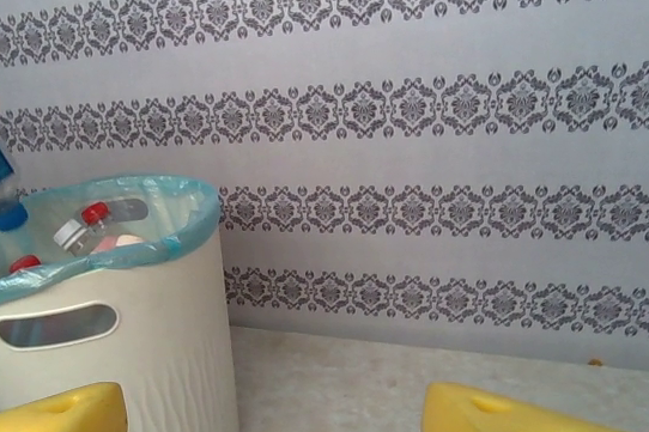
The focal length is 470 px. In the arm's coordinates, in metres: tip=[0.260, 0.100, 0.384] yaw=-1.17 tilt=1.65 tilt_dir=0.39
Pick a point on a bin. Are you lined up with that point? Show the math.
Bin: pixel (105, 354)
Spot straight below the gripper: below the image
Gap right in the image ≈ -0.149 m
Gap up in the image ≈ 0.236 m
Image right, in the arm's axes = (cos(yaw), sin(yaw)) = (cos(-1.17), sin(-1.17)) = (0.390, -0.921)
Image up, in the arm's axes = (-sin(yaw), cos(yaw)) = (0.921, 0.390)
Move = gap right × image right + gap up × image up = -0.149 × (0.390, -0.921) + 0.236 × (0.921, 0.390) = (0.159, 0.229) m
Target = tip + move = (0.260, 0.100) + (0.159, 0.229) = (0.419, 0.329) m
Distance to move = √(0.159² + 0.229²) = 0.279 m
Lined up (within 0.02 m)? 0.279 ≥ 0.02, so no
